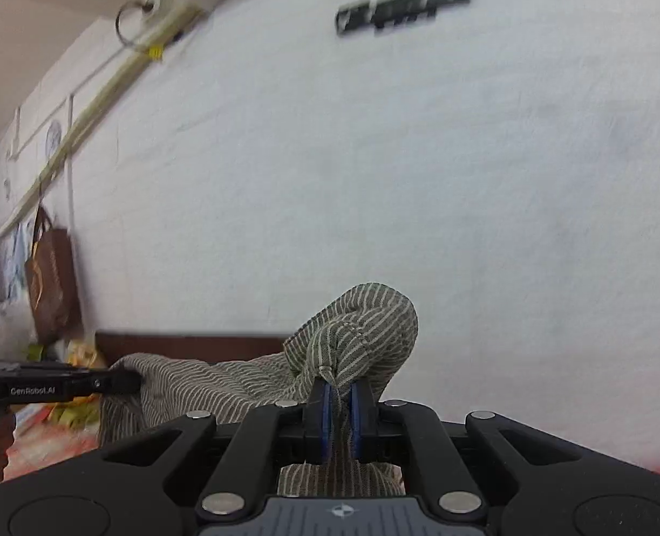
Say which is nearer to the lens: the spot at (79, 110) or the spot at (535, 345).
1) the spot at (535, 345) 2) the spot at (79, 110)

1

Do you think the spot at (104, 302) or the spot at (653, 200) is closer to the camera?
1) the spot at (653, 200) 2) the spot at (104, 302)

1

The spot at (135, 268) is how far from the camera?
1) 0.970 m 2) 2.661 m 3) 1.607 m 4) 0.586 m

1

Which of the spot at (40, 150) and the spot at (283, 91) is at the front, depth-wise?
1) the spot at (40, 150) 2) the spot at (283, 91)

2

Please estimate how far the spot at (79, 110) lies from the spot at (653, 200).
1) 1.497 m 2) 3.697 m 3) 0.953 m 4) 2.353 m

1

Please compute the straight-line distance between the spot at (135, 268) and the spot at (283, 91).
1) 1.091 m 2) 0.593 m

2

